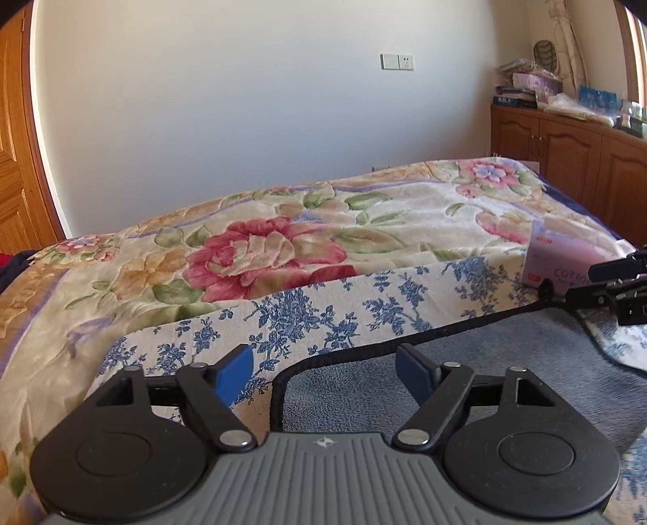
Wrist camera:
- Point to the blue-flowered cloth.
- (307, 311)
